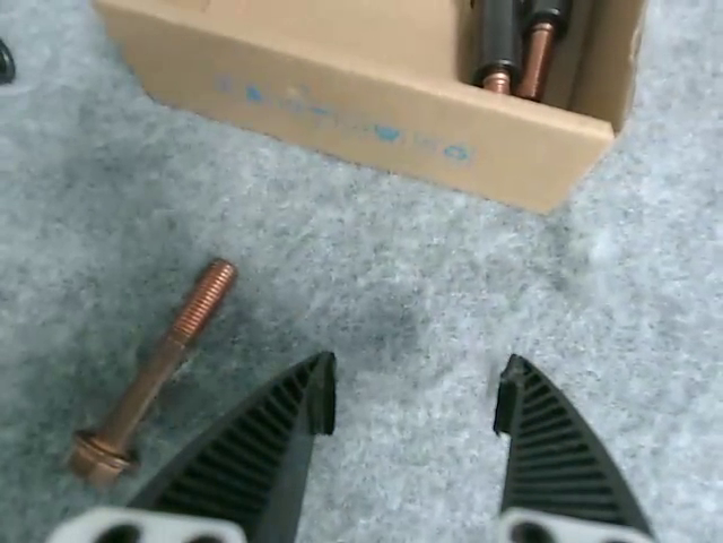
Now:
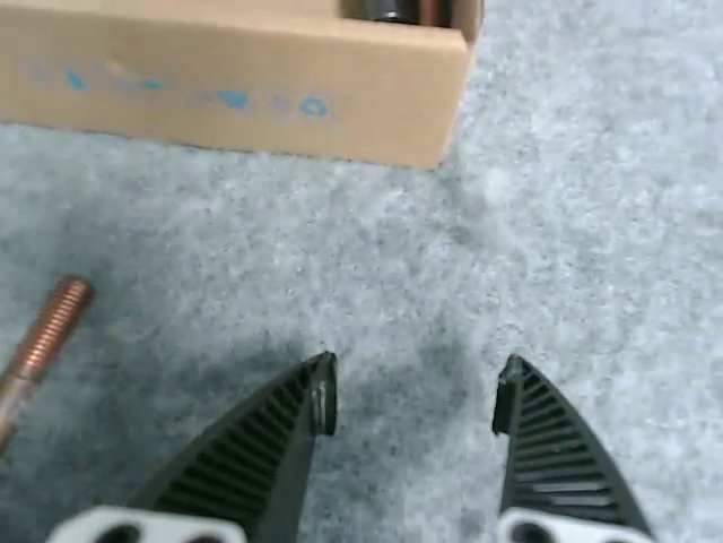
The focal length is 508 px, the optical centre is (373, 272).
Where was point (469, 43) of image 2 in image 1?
[616, 134]
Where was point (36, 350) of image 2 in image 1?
[191, 319]
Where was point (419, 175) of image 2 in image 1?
[530, 219]
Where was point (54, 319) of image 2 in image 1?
[207, 295]
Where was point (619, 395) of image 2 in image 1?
[673, 450]
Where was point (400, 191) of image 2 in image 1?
[510, 231]
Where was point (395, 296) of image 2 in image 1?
[495, 328]
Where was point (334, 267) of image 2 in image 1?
[446, 292]
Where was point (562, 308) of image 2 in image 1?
[637, 365]
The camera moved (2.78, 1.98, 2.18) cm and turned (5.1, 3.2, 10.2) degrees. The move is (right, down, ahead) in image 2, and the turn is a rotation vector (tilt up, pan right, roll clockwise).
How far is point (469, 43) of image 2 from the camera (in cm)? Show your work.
Same point in image 1: (616, 134)
Lens distortion: small
Without the rotation = (616, 134) rotated by (-5.1, -3.2, -10.2) degrees = (554, 148)
Disparity in y = 148 - 43 = 105 px
Pixels from centre = 148 - 272 = -124 px
Depth = (focal length · move down - pixels from centre · move ahead) / disparity = (508 · 1.98 - (-124) · 2.18) / 105 = (1005.84 - (-270.32)) / 105 = 1276.16 / 105 = 12.2 cm
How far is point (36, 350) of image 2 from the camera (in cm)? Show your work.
Same point in image 1: (191, 319)
Lens distortion: small
Without the rotation = (191, 319) rotated by (-5.1, -3.2, -10.2) degrees = (171, 402)
Disparity in x = 171 - 36 = 135 px
Pixels from centre = 171 - 373 = -202 px
Depth = (focal length · move right - pixels from centre · move ahead) / disparity = (508 · 2.78 - (-202) · 2.18) / 135 = (1412.24 - (-440.36)) / 135 = 1852.6 / 135 = 13.7 cm
